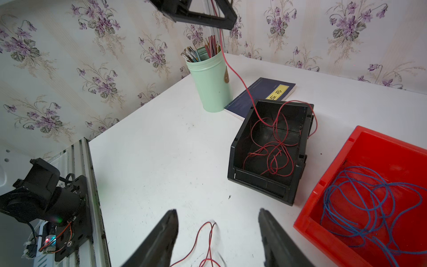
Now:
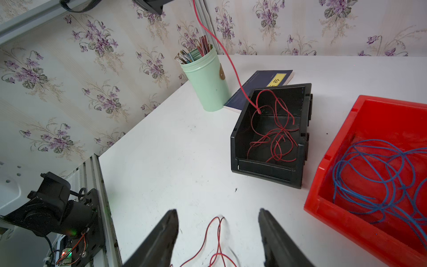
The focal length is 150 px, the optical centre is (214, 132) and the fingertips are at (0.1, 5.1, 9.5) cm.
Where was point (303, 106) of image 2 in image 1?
[304, 126]
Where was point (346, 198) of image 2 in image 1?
[332, 219]
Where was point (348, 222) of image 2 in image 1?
[333, 245]
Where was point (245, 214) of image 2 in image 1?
[236, 222]
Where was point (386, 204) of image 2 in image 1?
[367, 230]
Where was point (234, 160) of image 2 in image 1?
[232, 169]
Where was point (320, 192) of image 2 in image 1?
[311, 213]
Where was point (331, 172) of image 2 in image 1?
[322, 196]
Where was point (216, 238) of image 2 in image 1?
[207, 243]
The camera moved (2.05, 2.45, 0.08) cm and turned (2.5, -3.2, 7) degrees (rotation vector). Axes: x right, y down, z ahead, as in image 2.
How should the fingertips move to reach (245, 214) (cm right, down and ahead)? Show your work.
Match in image 1: (236, 222)
Lens distortion: small, but non-square pixels can throw off triangulation
Depth ≈ 26.1 cm
Right of the camera ≈ 5.3 cm
Down from the camera ≈ 13.4 cm
From the fingertips = (right, down, depth) - fingertips = (5.3, 13.4, 26.1) - (0.1, 5.1, 9.5) = (5.2, 8.3, 16.6) cm
Would the fingertips close on that exact spot? no
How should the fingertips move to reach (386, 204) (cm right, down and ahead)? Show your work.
Match in image 1: (367, 230)
Lens distortion: small, but non-square pixels can throw off triangulation
Depth ≈ 19.7 cm
Right of the camera ≈ 22.6 cm
Down from the camera ≈ 8.9 cm
From the fingertips = (right, down, depth) - fingertips = (22.6, 8.9, 19.7) - (0.1, 5.1, 9.5) = (22.5, 3.8, 10.2) cm
Would the fingertips close on that exact spot? no
